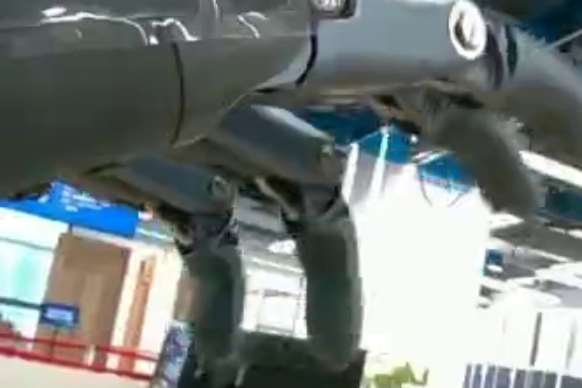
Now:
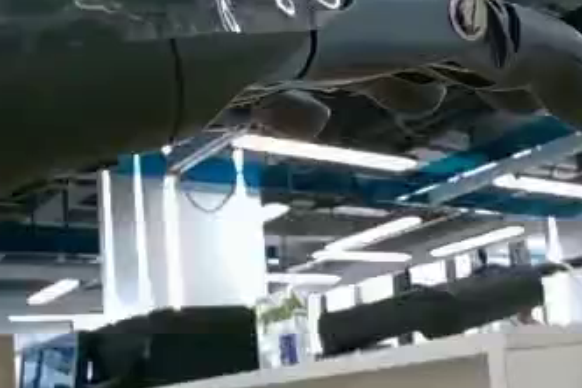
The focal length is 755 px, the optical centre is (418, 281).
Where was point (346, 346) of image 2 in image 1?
out of view
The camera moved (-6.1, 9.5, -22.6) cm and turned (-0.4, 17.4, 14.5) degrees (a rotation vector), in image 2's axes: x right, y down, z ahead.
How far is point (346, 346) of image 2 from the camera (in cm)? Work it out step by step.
In image 1: out of view, so can't triangulate
Depth by eye ≈ 69.2 cm
